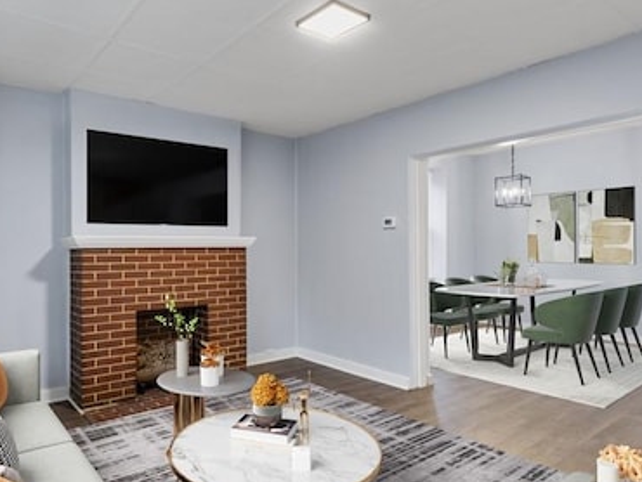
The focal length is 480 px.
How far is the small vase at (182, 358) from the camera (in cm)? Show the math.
Edge pixels: (183, 338), (182, 377)
Physical size ≈ 24.9 cm
Size in the image = √((183 − 182)² + (377 − 338)²) = 39 px
Depth = focal length × physical size ÷ size in the image = 480 × 24.9 ÷ 39 = 306.5 cm
